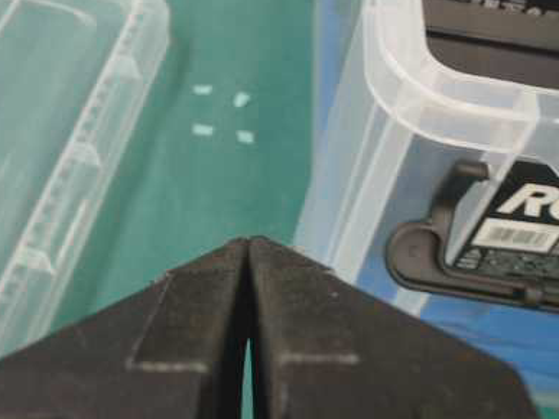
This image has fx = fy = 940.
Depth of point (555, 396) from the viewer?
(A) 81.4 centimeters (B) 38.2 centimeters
(B) 38.2 centimeters
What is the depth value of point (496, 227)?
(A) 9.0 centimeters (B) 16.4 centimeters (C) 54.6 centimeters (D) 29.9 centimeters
(D) 29.9 centimeters
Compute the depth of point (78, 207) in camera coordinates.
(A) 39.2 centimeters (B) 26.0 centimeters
(A) 39.2 centimeters
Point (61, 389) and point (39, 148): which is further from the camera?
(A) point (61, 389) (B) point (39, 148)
(B) point (39, 148)
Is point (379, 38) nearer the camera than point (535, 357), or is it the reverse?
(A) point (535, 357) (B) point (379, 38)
(B) point (379, 38)
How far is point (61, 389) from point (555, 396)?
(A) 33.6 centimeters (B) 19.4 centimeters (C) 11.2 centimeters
(A) 33.6 centimeters
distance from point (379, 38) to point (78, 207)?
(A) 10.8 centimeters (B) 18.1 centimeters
(B) 18.1 centimeters
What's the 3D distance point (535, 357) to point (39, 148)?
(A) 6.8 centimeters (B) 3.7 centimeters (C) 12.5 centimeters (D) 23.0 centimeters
(D) 23.0 centimeters
